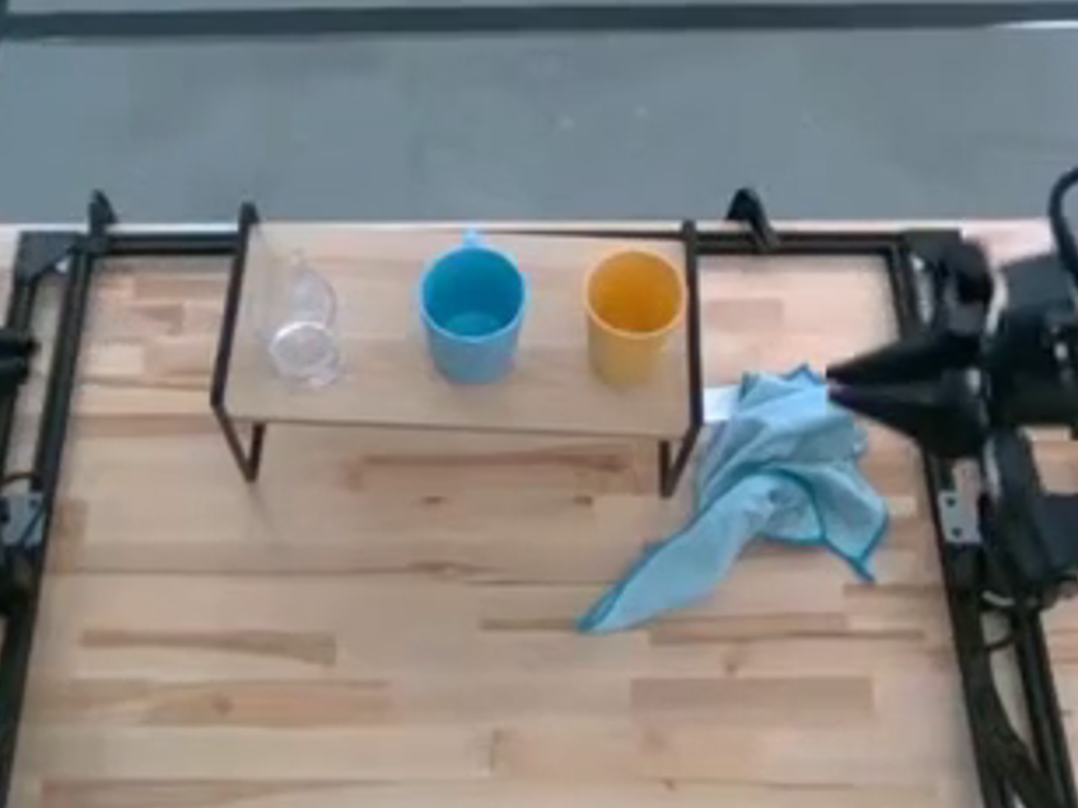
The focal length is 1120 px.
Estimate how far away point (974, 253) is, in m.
0.66
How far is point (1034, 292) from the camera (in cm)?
56.9
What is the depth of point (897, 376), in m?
0.66
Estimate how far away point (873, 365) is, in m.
0.65
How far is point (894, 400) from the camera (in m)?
0.62
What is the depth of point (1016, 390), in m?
0.60
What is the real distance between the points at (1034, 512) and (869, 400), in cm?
10.5
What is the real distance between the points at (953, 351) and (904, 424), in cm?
5.3
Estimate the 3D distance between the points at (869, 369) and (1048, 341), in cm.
11.0
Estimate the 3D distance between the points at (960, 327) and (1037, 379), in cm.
5.7
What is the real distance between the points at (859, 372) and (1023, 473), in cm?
11.9
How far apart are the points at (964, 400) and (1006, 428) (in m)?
0.03
